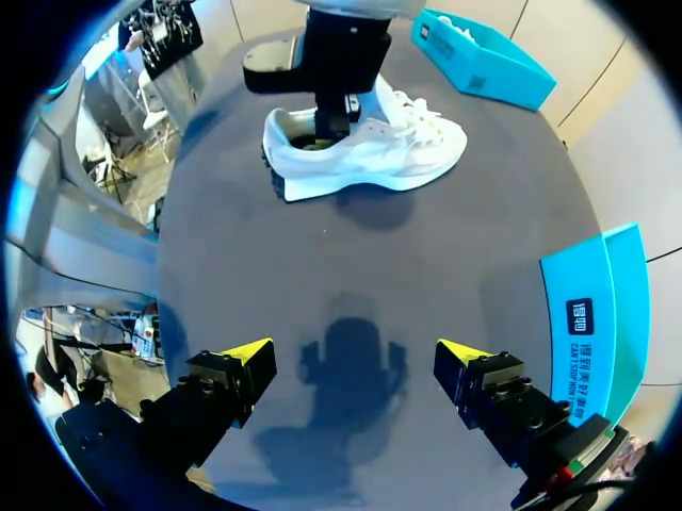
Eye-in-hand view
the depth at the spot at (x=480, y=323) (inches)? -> approximately 10 inches
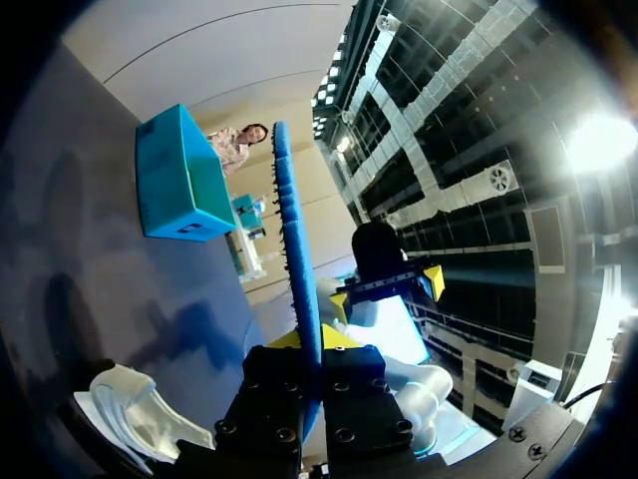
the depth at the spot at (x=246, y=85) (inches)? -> approximately 52 inches
